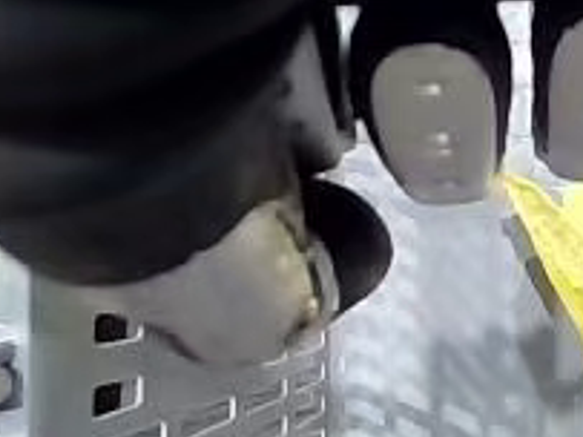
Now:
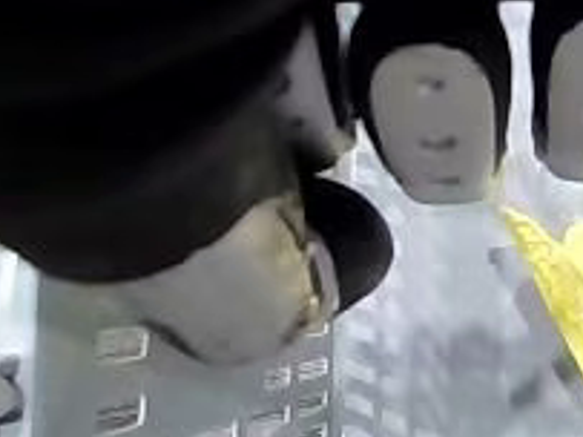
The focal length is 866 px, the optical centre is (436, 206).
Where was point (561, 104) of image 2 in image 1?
on the gripper
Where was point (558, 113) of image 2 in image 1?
on the gripper
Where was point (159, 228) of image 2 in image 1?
on the gripper
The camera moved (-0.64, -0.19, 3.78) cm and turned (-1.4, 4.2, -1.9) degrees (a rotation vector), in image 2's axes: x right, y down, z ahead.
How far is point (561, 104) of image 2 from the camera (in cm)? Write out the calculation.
In image 1: it moves with the camera, so can't triangulate
Estimated depth: about 8.8 cm
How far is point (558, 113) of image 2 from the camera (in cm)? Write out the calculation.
In image 1: it moves with the camera, so can't triangulate
Estimated depth: about 8.9 cm
